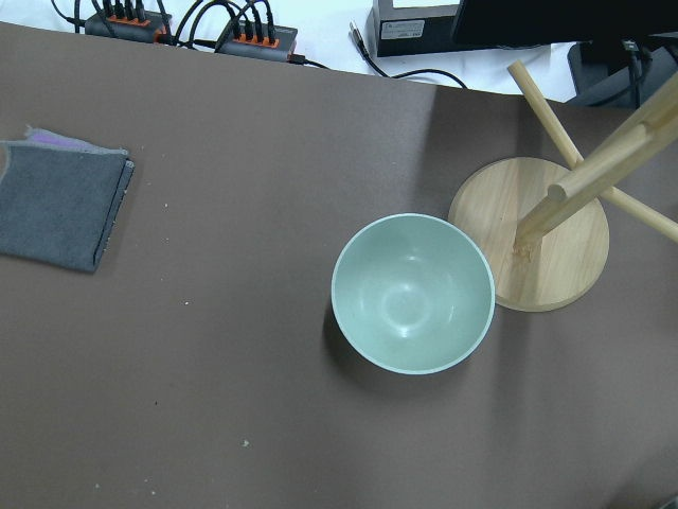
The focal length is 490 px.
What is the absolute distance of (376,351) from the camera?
1.348 ft

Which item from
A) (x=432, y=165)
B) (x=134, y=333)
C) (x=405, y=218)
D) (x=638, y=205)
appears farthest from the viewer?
(x=432, y=165)

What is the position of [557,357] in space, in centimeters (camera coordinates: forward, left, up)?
(44.2, -19.6, -9.5)

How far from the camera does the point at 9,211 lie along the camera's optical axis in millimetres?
479

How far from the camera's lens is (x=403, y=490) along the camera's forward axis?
41.7cm

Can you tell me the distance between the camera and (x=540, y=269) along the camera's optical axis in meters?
0.45

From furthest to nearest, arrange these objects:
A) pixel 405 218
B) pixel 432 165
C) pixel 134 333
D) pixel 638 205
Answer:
pixel 432 165
pixel 134 333
pixel 405 218
pixel 638 205

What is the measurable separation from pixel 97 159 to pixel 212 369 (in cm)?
24.0

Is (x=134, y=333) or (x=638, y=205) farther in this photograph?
(x=134, y=333)

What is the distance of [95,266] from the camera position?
0.47 meters

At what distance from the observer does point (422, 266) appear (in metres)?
0.45

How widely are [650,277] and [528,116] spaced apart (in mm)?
196

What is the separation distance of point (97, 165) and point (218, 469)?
1.026 feet

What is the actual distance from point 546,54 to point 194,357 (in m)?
0.57

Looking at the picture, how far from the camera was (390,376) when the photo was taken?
441 mm

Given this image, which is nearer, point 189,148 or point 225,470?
point 225,470

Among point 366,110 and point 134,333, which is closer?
point 134,333

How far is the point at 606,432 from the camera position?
42.5cm

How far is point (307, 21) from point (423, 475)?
22.28 inches

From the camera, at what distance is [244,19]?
59.9cm

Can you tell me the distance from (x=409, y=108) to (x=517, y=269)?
0.647 ft

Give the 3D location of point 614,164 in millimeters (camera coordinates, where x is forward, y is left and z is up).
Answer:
(236, -133, 42)

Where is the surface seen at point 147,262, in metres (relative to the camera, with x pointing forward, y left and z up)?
(0.474, 0.186, -0.009)
